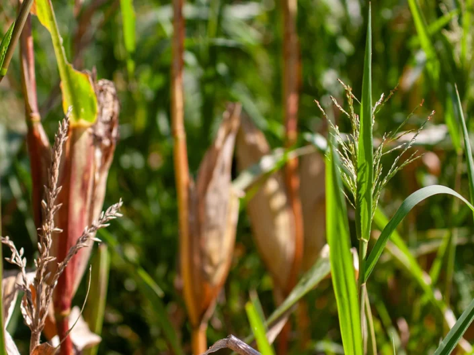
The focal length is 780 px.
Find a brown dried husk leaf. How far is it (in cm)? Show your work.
Location: (83, 188)
Opposite edges: (58, 307), (107, 81)
Span in the image = sqrt((107 - 58)**2 + (307 - 81)**2) = 231 px
Real span ~ 22.2 cm
Distance = focal length * real span / span in the image = 780 * 22.2 / 231 = 75.0 cm
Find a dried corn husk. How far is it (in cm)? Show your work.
Location: (212, 221)
Opposite edges: (198, 325), (230, 104)
Span in the image = sqrt((230 - 198)**2 + (325 - 104)**2) = 223 px
Real span ~ 26.7 cm
Distance = focal length * real span / span in the image = 780 * 26.7 / 223 = 93.4 cm
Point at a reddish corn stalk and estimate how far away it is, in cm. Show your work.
Location: (33, 121)
Opposite edges: (27, 17), (40, 226)
Span in the image = sqrt((40 - 27)**2 + (226 - 17)**2) = 209 px
Real span ~ 19.5 cm
Distance = focal length * real span / span in the image = 780 * 19.5 / 209 = 72.8 cm
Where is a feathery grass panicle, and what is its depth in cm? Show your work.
Location: (380, 151)
Opposite edges: (341, 80), (373, 216)
Span in the image = sqrt((373 - 341)**2 + (216 - 80)**2) = 140 px
Real span ~ 10.5 cm
Distance = focal length * real span / span in the image = 780 * 10.5 / 140 = 58.5 cm
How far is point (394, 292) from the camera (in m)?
1.180
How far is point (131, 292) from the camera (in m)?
1.241
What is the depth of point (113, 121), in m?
0.782
